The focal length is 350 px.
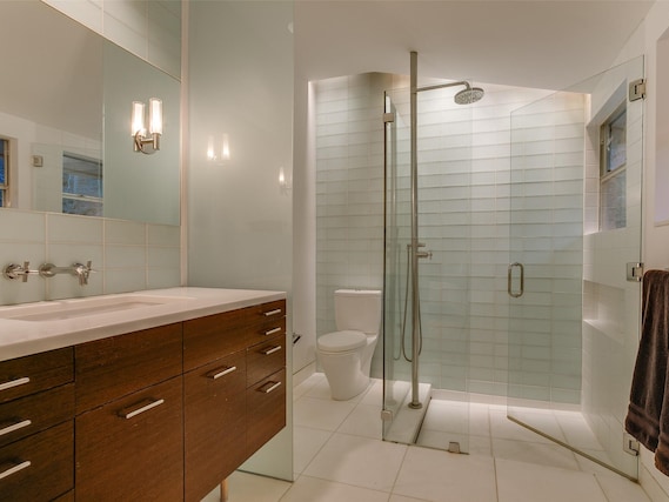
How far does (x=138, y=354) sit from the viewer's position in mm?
1017

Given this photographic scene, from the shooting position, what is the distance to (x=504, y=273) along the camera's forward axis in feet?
8.61

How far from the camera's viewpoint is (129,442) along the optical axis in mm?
983

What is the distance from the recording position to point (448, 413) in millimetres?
2357

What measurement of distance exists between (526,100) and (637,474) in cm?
252

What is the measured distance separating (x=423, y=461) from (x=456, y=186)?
1.78m

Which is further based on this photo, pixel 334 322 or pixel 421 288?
pixel 334 322

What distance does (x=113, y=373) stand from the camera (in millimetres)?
950

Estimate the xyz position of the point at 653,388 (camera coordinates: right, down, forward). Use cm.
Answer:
(112, 48, 120)

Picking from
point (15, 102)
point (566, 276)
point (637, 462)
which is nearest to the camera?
point (15, 102)

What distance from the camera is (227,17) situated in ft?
6.22

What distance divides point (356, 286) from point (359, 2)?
6.93 feet

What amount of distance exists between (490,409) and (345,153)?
2415mm

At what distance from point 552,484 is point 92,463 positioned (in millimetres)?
1984

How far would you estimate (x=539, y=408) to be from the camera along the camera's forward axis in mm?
2394

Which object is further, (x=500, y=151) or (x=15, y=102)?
(x=500, y=151)

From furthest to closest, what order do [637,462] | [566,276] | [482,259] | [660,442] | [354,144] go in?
[354,144] → [482,259] → [566,276] → [637,462] → [660,442]

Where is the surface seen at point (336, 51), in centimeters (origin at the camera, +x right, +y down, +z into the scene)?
(2, -134, 238)

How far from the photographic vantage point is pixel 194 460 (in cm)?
120

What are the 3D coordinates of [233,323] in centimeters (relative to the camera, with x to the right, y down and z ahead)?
(-39, 29, 140)

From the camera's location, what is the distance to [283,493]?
5.56 feet

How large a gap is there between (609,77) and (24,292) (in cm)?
295
